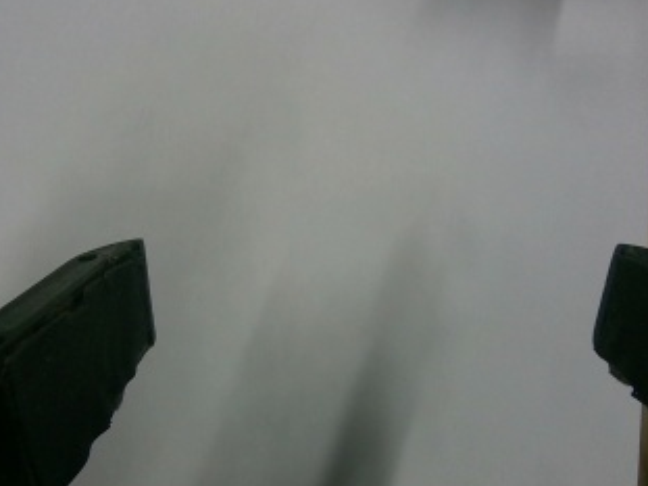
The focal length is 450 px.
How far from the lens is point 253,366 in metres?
0.14

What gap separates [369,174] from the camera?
17.2cm

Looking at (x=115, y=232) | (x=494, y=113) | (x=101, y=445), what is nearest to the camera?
(x=101, y=445)

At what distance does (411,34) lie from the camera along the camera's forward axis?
0.20 meters

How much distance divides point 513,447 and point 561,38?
189 mm

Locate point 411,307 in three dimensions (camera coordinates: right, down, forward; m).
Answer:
(0.030, 0.022, 0.156)

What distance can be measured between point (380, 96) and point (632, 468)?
0.16m

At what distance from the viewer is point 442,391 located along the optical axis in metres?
0.15

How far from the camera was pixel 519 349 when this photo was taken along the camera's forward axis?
0.514 feet

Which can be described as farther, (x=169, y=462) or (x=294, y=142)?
(x=294, y=142)

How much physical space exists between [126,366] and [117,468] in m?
0.07

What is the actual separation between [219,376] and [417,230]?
0.280 ft

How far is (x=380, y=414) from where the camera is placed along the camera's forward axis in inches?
5.56

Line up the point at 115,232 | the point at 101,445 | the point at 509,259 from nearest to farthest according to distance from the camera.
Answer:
the point at 101,445, the point at 115,232, the point at 509,259

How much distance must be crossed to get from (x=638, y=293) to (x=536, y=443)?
3.56 inches

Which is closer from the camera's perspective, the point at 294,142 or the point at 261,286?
the point at 261,286

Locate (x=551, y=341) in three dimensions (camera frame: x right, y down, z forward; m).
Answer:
(0.081, 0.035, 0.160)

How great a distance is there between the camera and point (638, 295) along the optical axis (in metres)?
0.08

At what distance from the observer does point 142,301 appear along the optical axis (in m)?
0.09

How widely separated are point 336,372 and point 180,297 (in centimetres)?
5.5

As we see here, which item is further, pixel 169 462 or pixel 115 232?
pixel 115 232

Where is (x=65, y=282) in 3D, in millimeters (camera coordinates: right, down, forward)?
(-40, 6, 70)

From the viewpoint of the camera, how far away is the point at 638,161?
197mm
